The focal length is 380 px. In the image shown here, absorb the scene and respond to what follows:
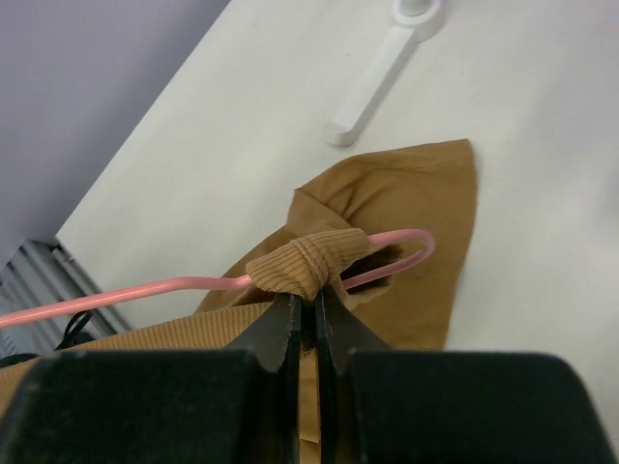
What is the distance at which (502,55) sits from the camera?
395mm

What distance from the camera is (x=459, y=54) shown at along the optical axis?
413 mm

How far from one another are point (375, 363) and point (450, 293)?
0.329 metres

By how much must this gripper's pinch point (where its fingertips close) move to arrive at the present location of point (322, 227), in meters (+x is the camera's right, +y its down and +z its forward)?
(0.011, -0.028, 0.218)

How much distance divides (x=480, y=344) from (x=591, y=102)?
9.78 inches

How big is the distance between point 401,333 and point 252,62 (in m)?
0.409

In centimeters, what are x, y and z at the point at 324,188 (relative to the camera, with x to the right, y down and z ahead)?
(1.2, -5.0, 40.0)

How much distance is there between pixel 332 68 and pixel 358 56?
0.034 meters

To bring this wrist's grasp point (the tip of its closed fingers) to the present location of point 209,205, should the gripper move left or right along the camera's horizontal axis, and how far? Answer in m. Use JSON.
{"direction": "left", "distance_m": 0.128}

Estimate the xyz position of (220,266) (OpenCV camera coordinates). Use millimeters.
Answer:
(-108, 35, 439)

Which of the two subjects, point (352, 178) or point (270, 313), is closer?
point (270, 313)

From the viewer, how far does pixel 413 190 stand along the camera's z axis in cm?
38.0

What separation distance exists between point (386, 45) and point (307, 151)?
0.488ft

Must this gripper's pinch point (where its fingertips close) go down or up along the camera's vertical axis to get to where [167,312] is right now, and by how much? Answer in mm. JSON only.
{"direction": "down", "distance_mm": 71}

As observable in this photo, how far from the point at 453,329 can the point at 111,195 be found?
485 mm

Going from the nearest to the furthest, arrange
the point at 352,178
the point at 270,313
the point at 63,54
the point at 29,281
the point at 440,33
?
the point at 270,313 → the point at 352,178 → the point at 440,33 → the point at 63,54 → the point at 29,281

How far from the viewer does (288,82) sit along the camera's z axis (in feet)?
1.599

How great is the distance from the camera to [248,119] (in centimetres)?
49.3

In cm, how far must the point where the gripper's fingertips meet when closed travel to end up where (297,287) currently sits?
2.6

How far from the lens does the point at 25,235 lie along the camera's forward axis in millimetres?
575

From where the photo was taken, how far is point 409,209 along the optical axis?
1.237ft

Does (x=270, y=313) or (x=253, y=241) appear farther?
(x=253, y=241)

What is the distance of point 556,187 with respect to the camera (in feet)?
1.109

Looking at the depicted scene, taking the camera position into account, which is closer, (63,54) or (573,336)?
(573,336)

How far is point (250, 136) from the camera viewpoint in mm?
483

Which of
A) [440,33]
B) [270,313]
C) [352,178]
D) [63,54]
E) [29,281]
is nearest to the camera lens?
[270,313]

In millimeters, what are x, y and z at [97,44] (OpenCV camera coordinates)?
(-296, -262, 512)
